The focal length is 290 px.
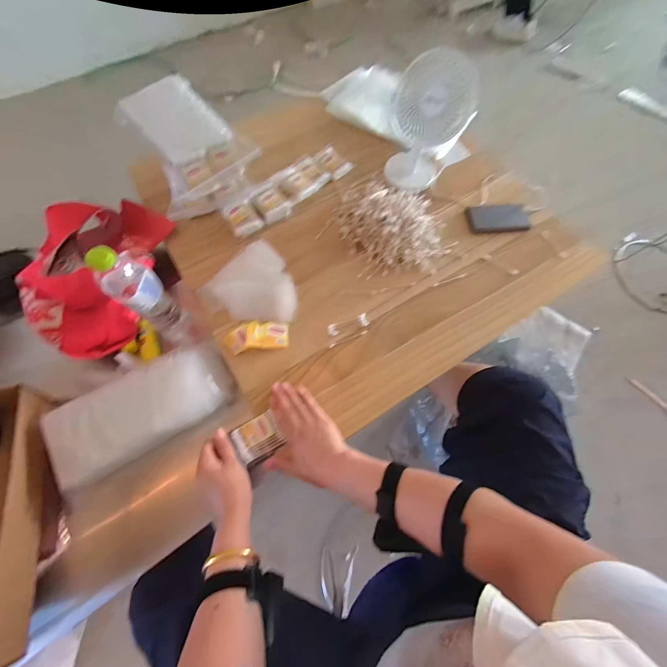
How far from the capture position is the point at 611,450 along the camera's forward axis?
118.4 cm

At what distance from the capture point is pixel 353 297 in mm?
572

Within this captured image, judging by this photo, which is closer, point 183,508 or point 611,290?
point 183,508

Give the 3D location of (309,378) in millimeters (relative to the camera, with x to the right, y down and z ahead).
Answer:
(-42, 79, 513)

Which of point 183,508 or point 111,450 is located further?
point 183,508

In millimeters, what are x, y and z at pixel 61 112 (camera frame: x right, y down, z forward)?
(-1488, -1208, 1611)

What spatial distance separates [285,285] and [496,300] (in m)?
0.400

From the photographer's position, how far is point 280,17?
1.898m

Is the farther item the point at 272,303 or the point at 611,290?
the point at 611,290

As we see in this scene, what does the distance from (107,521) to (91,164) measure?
2.178 m

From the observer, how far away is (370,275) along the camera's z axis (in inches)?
23.05

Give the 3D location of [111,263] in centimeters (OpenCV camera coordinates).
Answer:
(-30.2, -9.6, 40.1)

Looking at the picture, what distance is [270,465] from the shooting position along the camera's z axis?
0.446 meters

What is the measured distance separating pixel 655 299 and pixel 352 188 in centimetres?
150.7

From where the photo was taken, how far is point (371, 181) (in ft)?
2.227

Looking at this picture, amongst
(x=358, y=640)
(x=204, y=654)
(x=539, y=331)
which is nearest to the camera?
(x=204, y=654)

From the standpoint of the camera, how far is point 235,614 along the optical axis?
0.295m

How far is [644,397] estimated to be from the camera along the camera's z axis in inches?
43.59

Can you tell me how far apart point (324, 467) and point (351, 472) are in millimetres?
43

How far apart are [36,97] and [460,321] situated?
92.31 inches

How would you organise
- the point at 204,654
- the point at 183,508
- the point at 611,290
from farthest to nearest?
the point at 611,290
the point at 183,508
the point at 204,654

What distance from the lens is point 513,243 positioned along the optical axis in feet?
2.074

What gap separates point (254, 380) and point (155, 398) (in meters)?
0.165
